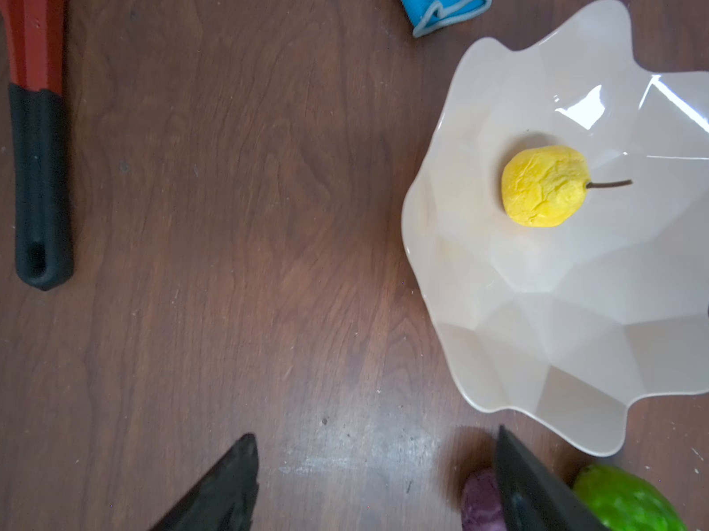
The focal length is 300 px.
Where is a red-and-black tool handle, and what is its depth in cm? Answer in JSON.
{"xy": [40, 160], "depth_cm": 17.6}
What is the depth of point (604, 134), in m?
0.237
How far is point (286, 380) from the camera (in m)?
0.215
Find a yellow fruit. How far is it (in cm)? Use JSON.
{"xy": [545, 186], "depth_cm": 20.5}
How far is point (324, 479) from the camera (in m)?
0.220
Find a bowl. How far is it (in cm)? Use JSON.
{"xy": [581, 331], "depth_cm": 22.9}
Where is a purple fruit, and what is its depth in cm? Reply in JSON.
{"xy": [477, 501], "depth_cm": 21.0}
